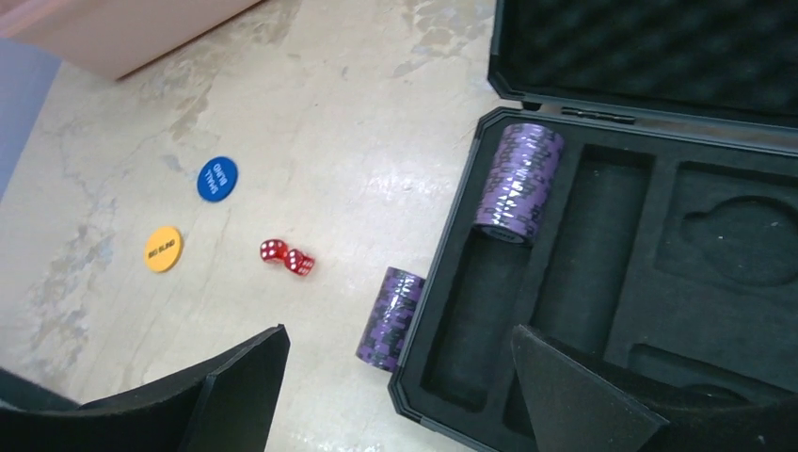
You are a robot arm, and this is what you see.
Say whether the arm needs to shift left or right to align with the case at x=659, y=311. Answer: right
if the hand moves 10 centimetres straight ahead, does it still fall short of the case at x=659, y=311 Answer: No
